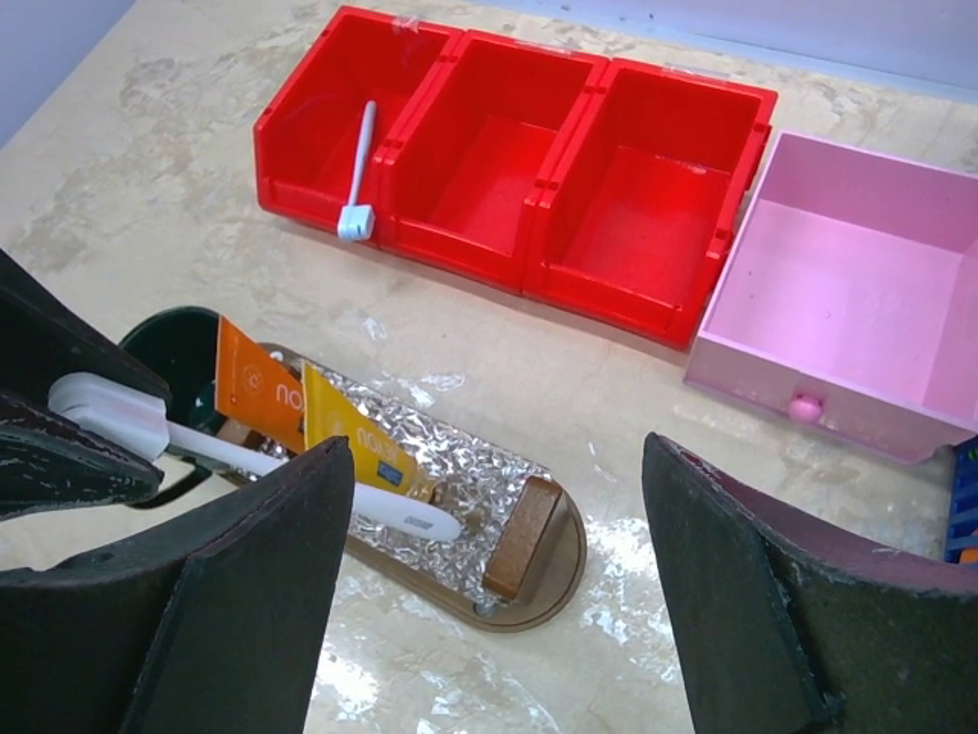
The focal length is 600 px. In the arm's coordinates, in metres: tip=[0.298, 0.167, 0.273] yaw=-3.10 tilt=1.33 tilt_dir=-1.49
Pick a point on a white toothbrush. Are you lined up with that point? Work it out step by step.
White toothbrush: at (127, 416)
Spot straight below the gripper: (555, 563)
Error right in the picture ≈ -0.102 m
Error up in the picture ≈ 0.012 m
Picture right, in the arm's axes = (cos(yaw), sin(yaw)) = (cos(-3.10), sin(-3.10)) = (-0.999, -0.042)
Picture up, in the arm's axes = (-sin(yaw), cos(yaw)) = (0.042, -0.999)
Move = error right × picture right + error up × picture up = -0.102 × (-0.999, -0.042) + 0.012 × (0.042, -0.999) = (0.102, -0.008) m
New position = tip + move = (0.298, 0.167) + (0.102, -0.008) = (0.400, 0.159) m
Length of the move = √(0.102² + (-0.008)²) = 0.102 m
Lined up (within 0.02 m)? 0.102 ≥ 0.02, so no
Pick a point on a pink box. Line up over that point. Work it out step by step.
Pink box: at (841, 328)
Spot straight below the gripper: (555, 563)
Error right in the picture ≈ 0.199 m
Error up in the picture ≈ 0.160 m
Picture right, in the arm's axes = (cos(yaw), sin(yaw)) = (cos(-3.10), sin(-3.10)) = (-0.999, -0.042)
Picture up, in the arm's axes = (-sin(yaw), cos(yaw)) = (0.042, -0.999)
Move = error right × picture right + error up × picture up = 0.199 × (-0.999, -0.042) + 0.160 × (0.042, -0.999) = (-0.192, -0.168) m
New position = tip + move = (0.298, 0.167) + (-0.192, -0.168) = (0.106, -0.001) m
Length of the move = √((-0.192)² + (-0.168)²) = 0.255 m
Lined up before the move (within 0.02 m)? 0.255 ≥ 0.02, so no
